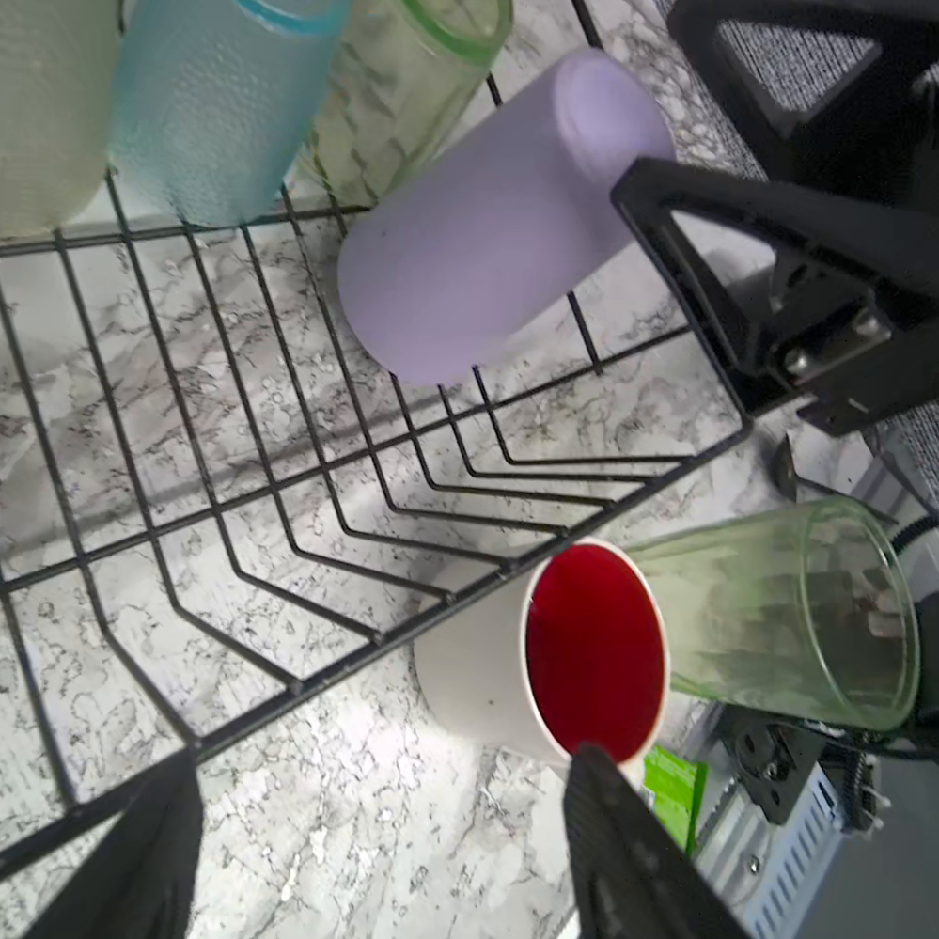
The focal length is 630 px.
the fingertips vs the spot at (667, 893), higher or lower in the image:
higher
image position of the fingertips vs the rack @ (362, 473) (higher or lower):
lower
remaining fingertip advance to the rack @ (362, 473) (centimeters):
21
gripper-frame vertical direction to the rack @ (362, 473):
down
